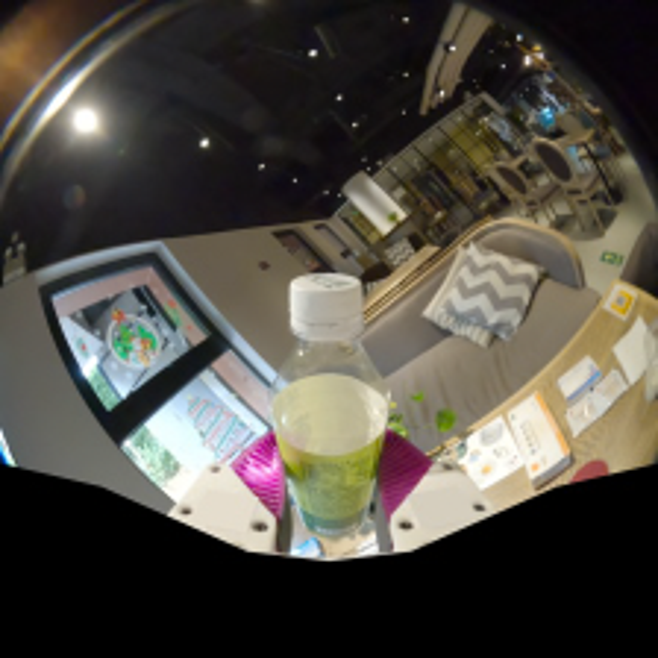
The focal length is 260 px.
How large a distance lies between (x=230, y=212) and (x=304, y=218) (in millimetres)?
2575

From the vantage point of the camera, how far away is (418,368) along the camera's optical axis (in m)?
1.254

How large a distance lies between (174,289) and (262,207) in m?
2.151

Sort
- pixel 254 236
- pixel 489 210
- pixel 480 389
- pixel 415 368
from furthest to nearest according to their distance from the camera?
pixel 489 210
pixel 254 236
pixel 415 368
pixel 480 389

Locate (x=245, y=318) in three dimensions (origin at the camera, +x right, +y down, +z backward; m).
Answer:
(-0.684, -0.071, -1.984)

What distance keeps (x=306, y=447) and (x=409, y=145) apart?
626.2 cm

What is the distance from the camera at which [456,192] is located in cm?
485.6

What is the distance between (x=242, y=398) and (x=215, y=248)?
4.997 feet

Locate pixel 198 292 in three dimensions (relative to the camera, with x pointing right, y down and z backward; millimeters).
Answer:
(-1014, -271, -1773)

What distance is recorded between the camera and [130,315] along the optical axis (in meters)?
1.250

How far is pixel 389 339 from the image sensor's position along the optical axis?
1.388 metres

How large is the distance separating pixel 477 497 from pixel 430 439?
910 mm

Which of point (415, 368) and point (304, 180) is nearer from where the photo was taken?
point (415, 368)

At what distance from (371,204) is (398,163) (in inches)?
66.31

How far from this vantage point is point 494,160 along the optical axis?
13.086ft

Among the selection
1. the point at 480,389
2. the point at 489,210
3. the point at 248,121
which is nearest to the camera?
the point at 480,389

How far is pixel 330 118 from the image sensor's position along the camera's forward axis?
9.324 ft

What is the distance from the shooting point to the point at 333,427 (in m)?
0.090

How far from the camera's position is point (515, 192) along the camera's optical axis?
2.002 meters

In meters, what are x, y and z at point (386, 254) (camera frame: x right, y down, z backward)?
(0.861, -1.138, -3.803)

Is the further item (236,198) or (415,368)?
(236,198)

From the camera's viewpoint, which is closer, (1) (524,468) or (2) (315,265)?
(1) (524,468)

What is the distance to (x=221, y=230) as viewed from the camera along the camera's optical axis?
8.560ft
